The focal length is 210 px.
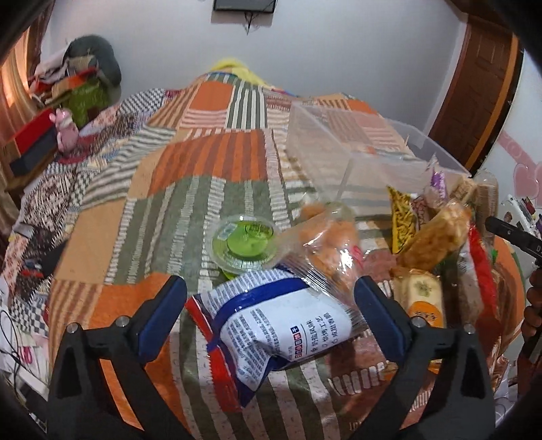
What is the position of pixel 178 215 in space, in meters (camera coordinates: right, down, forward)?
(-0.093, -0.004, 0.194)

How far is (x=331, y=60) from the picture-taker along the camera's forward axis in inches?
48.06

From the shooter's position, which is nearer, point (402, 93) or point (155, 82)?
point (155, 82)

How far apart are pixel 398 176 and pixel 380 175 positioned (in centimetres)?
2.7

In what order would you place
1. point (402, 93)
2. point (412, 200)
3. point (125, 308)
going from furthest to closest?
point (402, 93), point (412, 200), point (125, 308)

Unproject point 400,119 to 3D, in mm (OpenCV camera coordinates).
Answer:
(1342, -1028, 1682)

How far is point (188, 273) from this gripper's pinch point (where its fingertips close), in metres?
0.07

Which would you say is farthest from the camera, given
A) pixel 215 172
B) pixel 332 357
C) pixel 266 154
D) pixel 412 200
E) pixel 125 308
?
pixel 266 154

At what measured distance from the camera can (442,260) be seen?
129mm

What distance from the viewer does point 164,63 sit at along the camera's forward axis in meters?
1.03

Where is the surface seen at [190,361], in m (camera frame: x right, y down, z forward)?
(-0.054, 0.095, 0.106)

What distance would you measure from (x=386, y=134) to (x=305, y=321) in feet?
1.18

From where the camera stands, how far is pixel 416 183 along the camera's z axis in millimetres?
189

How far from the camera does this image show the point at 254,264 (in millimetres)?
139

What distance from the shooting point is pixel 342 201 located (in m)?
0.19

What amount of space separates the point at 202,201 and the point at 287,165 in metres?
0.13

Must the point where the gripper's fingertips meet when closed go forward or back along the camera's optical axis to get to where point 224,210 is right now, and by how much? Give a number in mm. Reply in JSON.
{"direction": "forward", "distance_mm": 83}

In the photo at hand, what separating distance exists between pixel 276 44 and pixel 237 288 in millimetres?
1620

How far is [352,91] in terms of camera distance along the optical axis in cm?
144.4

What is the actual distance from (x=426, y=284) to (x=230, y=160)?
0.27m

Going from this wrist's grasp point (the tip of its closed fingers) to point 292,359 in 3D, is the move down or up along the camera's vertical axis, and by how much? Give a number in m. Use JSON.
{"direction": "down", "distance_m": 0.043}

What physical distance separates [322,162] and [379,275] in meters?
0.12

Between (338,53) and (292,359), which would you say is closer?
(292,359)

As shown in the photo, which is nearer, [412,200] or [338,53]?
[412,200]

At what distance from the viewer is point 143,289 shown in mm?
150

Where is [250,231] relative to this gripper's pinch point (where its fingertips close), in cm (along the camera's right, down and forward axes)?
(-1.6, -2.5, 2.9)

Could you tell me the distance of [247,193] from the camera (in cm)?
23.5
